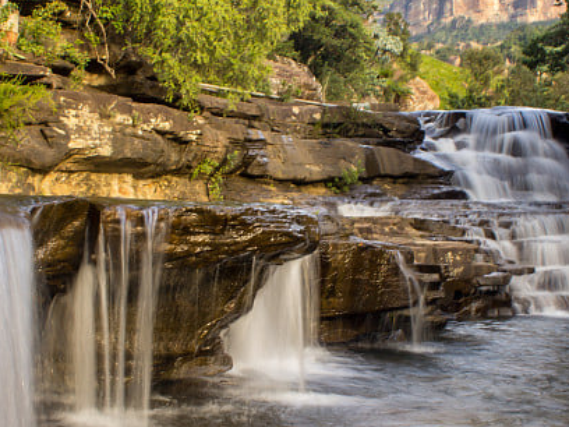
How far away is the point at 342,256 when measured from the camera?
756 centimetres

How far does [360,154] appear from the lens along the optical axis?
52.9 ft

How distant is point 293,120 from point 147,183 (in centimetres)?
576

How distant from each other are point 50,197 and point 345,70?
2292cm

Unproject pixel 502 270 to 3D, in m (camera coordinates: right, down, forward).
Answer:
(3.70, 0.96, 10.59)

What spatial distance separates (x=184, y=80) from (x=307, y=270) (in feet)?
26.0

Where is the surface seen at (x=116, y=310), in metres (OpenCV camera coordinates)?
(-1.46, 0.84, 5.28)

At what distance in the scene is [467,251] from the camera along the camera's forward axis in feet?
31.1

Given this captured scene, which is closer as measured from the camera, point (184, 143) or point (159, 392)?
point (159, 392)

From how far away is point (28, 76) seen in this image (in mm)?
10913

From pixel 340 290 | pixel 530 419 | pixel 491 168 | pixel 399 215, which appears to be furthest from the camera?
pixel 491 168

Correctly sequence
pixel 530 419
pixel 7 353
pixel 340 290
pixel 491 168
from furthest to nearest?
pixel 491 168 → pixel 340 290 → pixel 530 419 → pixel 7 353

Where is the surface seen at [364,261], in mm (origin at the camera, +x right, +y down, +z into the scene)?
(996, 599, 7719)

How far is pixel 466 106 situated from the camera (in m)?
38.7

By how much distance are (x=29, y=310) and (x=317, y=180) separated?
1130 centimetres

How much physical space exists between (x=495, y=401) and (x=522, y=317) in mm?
4994

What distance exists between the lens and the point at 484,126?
774 inches

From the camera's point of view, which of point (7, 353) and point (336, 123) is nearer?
point (7, 353)

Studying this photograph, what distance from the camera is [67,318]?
5229 millimetres

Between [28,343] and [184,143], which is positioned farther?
[184,143]

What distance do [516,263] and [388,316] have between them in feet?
14.5

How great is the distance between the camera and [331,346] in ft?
25.5

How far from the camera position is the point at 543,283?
36.7ft
